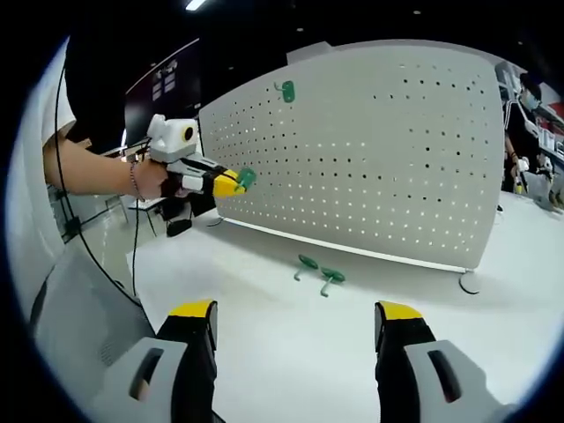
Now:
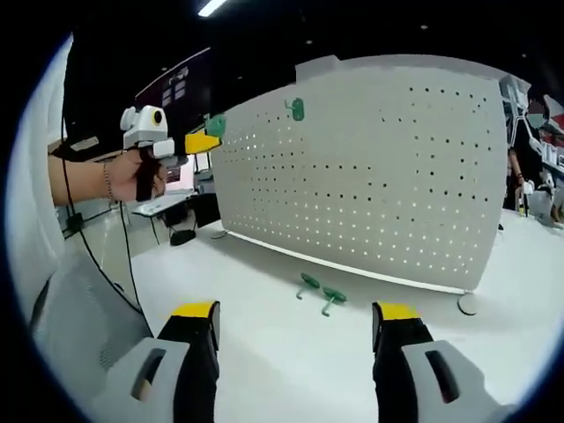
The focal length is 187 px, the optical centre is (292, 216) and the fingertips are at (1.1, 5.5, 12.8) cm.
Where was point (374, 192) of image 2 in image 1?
[368, 169]
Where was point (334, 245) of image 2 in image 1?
[330, 225]
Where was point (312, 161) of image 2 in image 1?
[304, 142]
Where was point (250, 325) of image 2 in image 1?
[249, 310]
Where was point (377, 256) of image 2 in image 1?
[375, 235]
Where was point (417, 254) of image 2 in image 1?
[415, 231]
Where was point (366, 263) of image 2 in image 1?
[364, 242]
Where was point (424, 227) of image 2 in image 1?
[422, 203]
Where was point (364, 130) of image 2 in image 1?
[356, 108]
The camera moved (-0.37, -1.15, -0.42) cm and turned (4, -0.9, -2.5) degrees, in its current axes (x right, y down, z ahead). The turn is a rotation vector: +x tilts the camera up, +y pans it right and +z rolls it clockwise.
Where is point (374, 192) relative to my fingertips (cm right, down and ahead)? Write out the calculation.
Same point in image 1: (368, 169)
Lens distortion: small
Corrected for the turn = (368, 169) rotated by (-4, 0.9, 2.5) degrees = (372, 186)
Parallax in y = 186 - 192 = -6 px, too small to triangulate
Estimated depth ≈ 28.6 cm
Right of the camera ≈ 13.4 cm
Down from the camera ≈ -4.0 cm
Offset = (right, down, depth) - fingertips = (13.4, -4.0, 28.6) - (1.1, 5.5, 12.8) = (12.3, -9.5, 15.8) cm
Is that point where the fingertips would close? no
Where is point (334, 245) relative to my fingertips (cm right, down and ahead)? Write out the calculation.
Same point in image 1: (330, 225)
Lens distortion: small
Corrected for the turn = (330, 225) rotated by (-4, 0.9, 2.5) degrees = (333, 240)
Parallax in y = 240 - 245 = -5 px, too small to triangulate
Estimated depth ≈ 36.5 cm
Right of the camera ≈ 8.3 cm
Down from the camera ≈ 5.8 cm
Offset = (right, down, depth) - fingertips = (8.3, 5.8, 36.5) - (1.1, 5.5, 12.8) = (7.2, 0.3, 23.7) cm
Is that point where the fingertips would close? no
